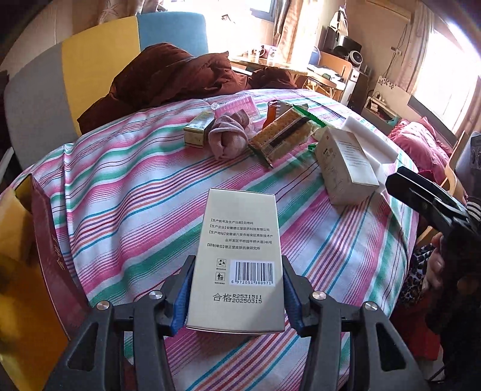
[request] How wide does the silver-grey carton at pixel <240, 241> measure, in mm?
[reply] Approximately 46 millimetres.
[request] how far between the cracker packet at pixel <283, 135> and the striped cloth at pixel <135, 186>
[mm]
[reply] Approximately 199 millimetres.
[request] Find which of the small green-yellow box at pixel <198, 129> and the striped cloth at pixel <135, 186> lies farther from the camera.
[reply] The small green-yellow box.
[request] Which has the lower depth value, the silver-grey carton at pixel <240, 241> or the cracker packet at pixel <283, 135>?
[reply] The silver-grey carton.
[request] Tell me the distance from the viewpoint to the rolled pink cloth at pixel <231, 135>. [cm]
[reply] Approximately 22 centimetres.
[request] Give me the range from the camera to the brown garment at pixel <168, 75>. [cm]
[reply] Approximately 28 centimetres.
